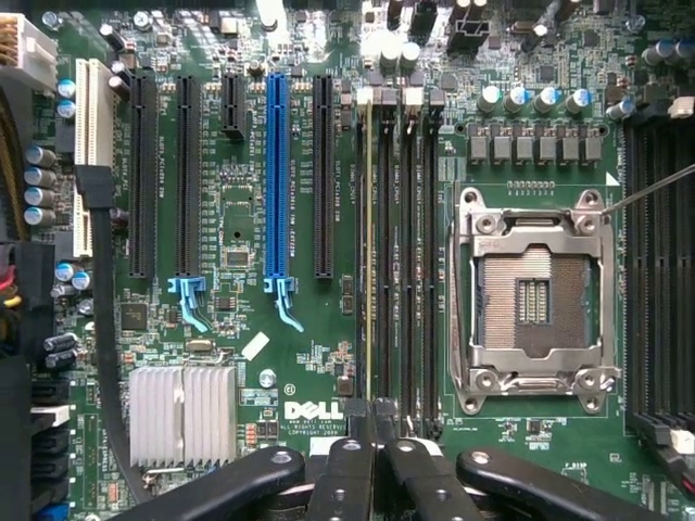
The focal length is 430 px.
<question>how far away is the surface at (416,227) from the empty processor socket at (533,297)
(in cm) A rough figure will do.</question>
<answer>6 centimeters.</answer>
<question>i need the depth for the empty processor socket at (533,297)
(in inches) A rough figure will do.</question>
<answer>8 inches.</answer>
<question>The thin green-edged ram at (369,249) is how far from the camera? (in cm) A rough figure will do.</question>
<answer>19 centimeters.</answer>
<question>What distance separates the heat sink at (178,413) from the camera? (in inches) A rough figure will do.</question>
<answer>7 inches.</answer>
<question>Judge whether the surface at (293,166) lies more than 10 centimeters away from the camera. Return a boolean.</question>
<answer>True</answer>
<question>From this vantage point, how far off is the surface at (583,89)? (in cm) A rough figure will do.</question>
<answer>19 centimeters.</answer>
